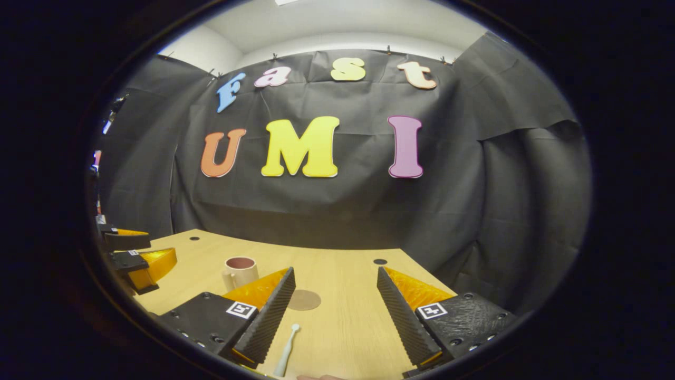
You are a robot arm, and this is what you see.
From the lens, the spot at pixel <345, 132> is about 27 inches away.
The range from the camera to the spot at pixel <397, 245> is 28 inches.
The spot at pixel <321, 135> lies at roughly 28 inches from the camera.
